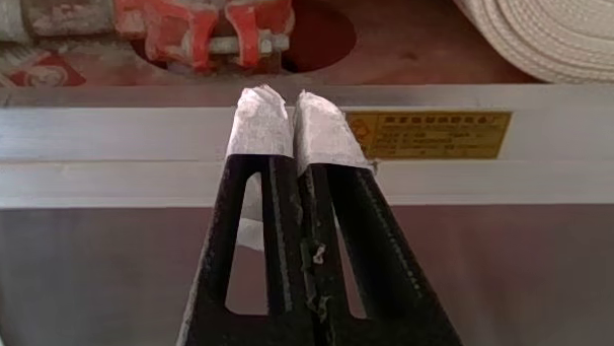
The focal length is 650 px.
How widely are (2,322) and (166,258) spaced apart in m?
0.146

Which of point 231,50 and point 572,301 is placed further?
point 572,301

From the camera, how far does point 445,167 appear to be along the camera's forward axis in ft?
1.240

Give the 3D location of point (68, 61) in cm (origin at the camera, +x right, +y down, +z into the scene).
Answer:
(-14.6, -6.9, 39.1)

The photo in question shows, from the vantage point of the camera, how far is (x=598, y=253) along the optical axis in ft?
1.467

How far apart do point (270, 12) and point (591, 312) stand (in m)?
0.318

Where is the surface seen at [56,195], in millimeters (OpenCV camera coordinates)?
(-145, 13, 373)

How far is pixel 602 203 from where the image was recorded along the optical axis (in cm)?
41.2

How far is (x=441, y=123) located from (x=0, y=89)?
23.7 cm

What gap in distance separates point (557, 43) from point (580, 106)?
0.035 meters

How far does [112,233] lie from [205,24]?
14.6 cm

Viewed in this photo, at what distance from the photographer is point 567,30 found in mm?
359

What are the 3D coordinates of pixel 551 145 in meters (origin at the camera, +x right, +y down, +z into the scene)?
(0.132, -0.015, 0.373)

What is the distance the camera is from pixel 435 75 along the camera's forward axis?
0.382m

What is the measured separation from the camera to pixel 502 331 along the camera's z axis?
0.506 meters

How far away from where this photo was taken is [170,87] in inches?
13.71

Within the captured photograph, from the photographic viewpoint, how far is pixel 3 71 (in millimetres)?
382

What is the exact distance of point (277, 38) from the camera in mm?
361

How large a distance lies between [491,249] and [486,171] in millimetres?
75

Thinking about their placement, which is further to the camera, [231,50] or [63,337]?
[63,337]
